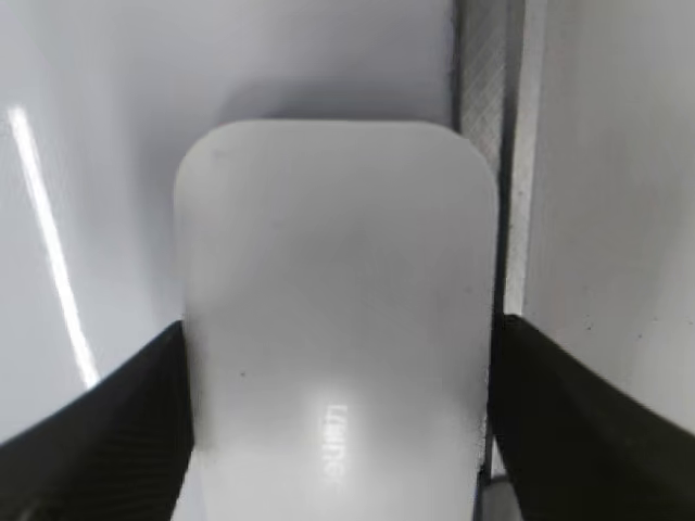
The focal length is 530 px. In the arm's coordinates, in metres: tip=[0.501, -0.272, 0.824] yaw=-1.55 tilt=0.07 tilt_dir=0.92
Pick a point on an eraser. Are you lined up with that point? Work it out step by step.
Eraser: at (337, 271)
Spot straight below the gripper: (344, 352)
Offset right in the image ≈ 0.000 m
Offset up in the image ≈ 0.026 m
Image right, in the arm's axes = (cos(yaw), sin(yaw)) = (cos(-1.55), sin(-1.55)) = (0.021, -1.000)
Image up, in the arm's axes = (-sin(yaw), cos(yaw)) = (1.000, 0.021)
Move = offset right · image right + offset up · image up = 0.000 · (0.021, -1.000) + 0.026 · (1.000, 0.021) = (0.026, 0.001) m
New position = tip + move = (0.501, -0.272) + (0.026, 0.001) = (0.527, -0.271) m
Distance to move = √(0.026² + 0.001²) = 0.026 m
Lined up (within 0.02 m)? 0.026 ≥ 0.02, so no
